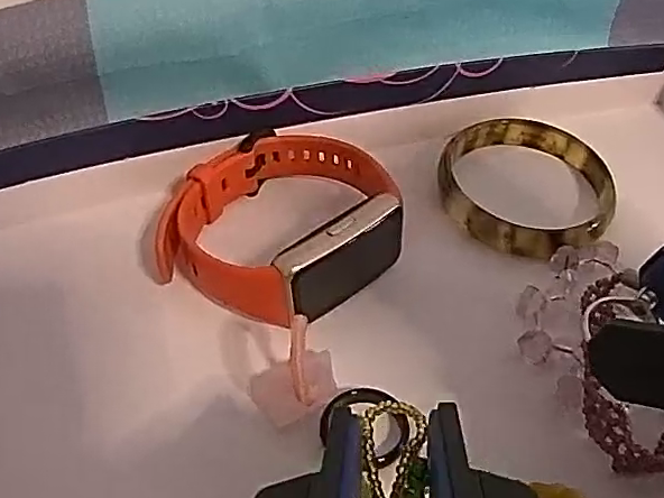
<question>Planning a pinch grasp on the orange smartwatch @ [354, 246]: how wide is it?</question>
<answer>2.6 inches</answer>
